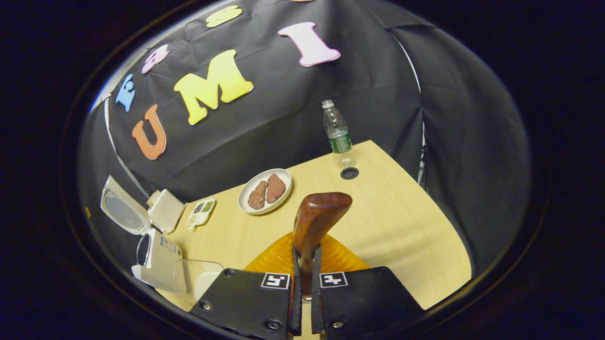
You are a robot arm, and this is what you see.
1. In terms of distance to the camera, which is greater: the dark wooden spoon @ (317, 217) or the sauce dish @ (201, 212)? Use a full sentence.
Of the dark wooden spoon @ (317, 217) and the sauce dish @ (201, 212), the one farther from the camera is the sauce dish.
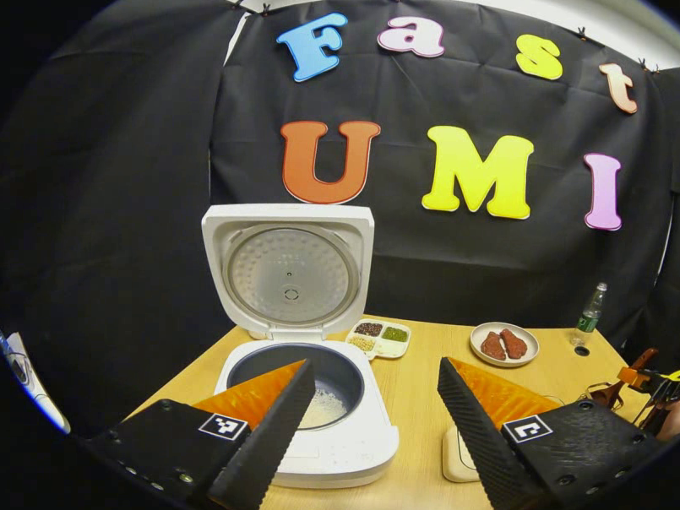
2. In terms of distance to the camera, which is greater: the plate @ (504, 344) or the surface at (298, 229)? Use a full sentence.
Of the plate @ (504, 344) and the surface at (298, 229), the one farther from the camera is the plate @ (504, 344).
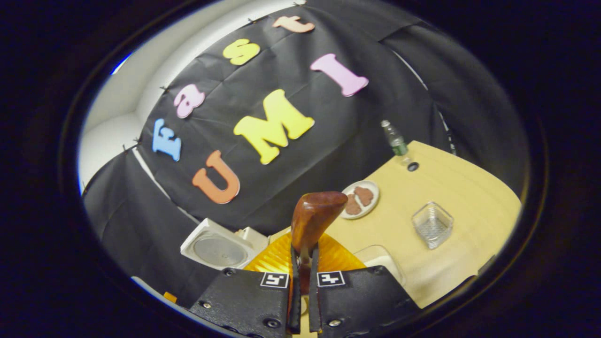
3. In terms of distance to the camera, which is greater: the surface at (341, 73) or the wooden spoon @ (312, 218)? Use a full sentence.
Of the surface at (341, 73) and the wooden spoon @ (312, 218), the one farther from the camera is the surface at (341, 73).
